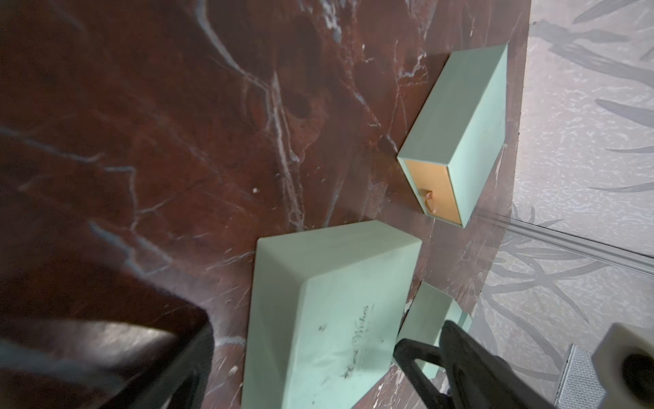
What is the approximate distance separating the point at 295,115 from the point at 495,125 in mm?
169

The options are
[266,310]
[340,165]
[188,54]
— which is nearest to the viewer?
[188,54]

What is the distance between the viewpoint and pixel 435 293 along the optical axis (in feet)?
0.88

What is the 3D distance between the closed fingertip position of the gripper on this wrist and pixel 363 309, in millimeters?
23

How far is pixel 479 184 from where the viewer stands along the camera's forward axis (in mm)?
193

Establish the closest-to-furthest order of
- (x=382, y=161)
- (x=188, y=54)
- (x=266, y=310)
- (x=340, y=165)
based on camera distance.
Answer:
(x=188, y=54)
(x=266, y=310)
(x=340, y=165)
(x=382, y=161)

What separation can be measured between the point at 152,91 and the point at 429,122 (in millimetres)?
153

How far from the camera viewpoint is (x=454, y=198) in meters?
0.17

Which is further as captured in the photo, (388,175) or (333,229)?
(388,175)

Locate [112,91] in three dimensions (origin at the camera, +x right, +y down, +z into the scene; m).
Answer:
(-0.055, -0.027, 0.059)

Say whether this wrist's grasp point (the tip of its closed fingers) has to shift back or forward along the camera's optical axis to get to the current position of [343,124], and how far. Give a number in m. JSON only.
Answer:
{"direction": "forward", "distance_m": 0.023}

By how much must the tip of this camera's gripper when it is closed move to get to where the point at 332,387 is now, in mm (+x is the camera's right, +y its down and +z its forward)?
(3, 31, 13)

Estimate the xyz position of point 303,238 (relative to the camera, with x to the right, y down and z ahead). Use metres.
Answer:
(-0.010, 0.015, 0.108)

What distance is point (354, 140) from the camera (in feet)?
0.42

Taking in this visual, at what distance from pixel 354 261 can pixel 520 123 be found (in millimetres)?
541

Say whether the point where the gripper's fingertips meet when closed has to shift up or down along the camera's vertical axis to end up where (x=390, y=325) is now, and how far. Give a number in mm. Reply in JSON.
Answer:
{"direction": "down", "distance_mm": 19}

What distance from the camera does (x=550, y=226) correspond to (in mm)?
677

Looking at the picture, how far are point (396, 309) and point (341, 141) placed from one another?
0.10 metres

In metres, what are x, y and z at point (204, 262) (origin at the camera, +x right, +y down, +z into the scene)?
(-0.046, 0.021, 0.088)

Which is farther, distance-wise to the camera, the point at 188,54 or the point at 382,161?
the point at 382,161

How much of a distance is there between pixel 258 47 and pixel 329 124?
4.3 centimetres

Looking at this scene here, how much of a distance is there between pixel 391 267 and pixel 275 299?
0.200ft

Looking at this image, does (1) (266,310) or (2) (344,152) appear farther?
(2) (344,152)

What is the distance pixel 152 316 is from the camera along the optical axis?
80 millimetres

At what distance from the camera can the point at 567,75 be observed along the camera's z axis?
13.70 inches

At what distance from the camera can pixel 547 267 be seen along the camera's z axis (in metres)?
0.67

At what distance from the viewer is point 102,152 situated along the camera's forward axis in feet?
0.20
